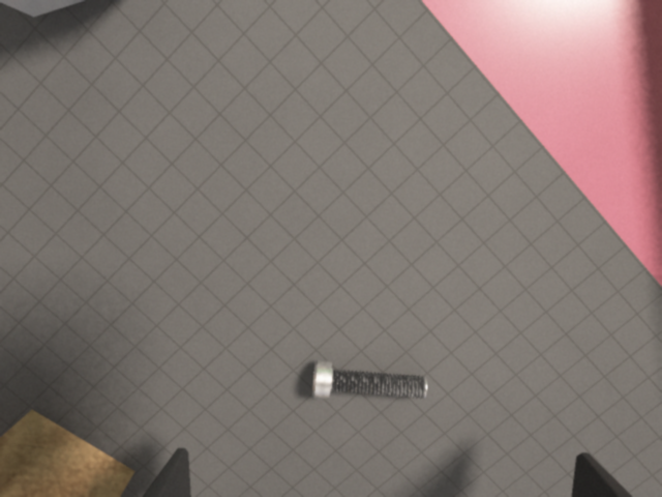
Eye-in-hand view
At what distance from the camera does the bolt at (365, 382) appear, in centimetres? It's about 11.9 cm away.
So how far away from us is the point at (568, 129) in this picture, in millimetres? Its depth is about 113 mm.
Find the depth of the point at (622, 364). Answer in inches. 4.9 in from the camera.
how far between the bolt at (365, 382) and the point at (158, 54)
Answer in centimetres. Somewhere around 9.3 cm.
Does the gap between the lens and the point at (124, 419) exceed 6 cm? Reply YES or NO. YES
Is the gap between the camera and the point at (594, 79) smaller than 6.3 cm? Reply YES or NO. NO
